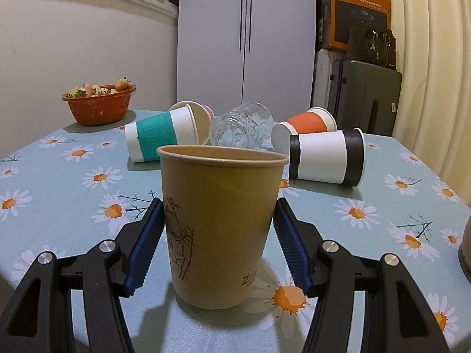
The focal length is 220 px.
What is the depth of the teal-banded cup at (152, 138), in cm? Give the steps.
Real size ≈ 9.2 cm
Edges: (128, 146), (196, 124)
Size in pixels = sqrt((196 - 128)^2 + (146 - 124)^2) = 71 px
Depth = focal length * real size / size in pixels = 220 * 9.2 / 71 = 28.5 cm
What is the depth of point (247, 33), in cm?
142.5
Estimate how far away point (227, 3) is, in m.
1.368
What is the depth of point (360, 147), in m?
0.216
